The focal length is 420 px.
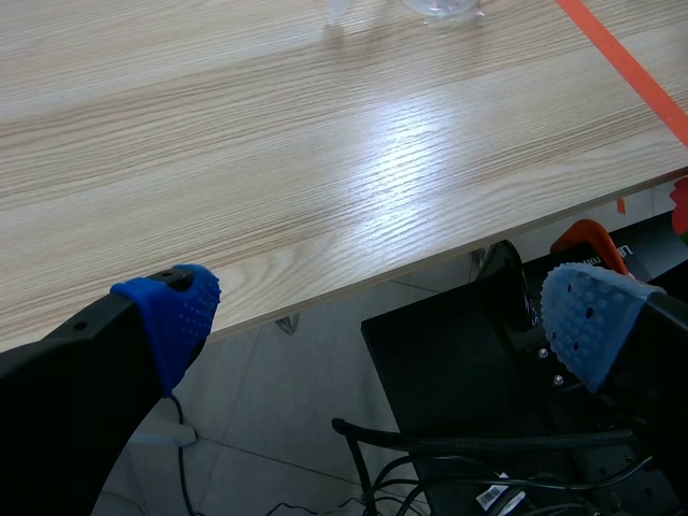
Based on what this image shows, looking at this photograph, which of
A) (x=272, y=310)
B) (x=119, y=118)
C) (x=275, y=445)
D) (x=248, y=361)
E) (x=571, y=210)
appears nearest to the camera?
(x=272, y=310)

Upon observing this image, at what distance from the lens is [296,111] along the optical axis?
296 millimetres

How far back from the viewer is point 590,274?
0.309 feet

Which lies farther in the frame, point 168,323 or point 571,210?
point 571,210

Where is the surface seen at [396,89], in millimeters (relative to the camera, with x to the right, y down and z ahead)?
(35, -127, 304)

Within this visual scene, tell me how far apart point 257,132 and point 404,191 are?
0.109m

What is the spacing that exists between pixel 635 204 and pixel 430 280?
0.565 metres

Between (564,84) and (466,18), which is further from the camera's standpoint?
(466,18)

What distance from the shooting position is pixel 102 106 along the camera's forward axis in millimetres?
297

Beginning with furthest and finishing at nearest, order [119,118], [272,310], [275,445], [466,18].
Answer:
[275,445] → [466,18] → [119,118] → [272,310]

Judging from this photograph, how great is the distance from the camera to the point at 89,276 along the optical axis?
0.246 m

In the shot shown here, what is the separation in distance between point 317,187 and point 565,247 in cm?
36.5

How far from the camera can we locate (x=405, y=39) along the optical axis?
1.065 ft

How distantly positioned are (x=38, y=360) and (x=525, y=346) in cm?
45.9

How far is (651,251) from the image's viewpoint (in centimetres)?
47.2

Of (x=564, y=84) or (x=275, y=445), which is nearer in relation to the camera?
(x=564, y=84)

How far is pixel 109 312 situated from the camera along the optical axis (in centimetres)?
8.1

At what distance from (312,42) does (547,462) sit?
41.8 cm

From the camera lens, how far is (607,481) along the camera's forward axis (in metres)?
0.373

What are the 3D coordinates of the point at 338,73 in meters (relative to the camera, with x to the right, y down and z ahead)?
(-0.007, -0.142, 0.310)

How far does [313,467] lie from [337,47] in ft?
2.564

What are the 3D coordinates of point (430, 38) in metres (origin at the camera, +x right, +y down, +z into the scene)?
(0.065, -0.177, 0.325)

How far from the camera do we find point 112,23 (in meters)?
0.332
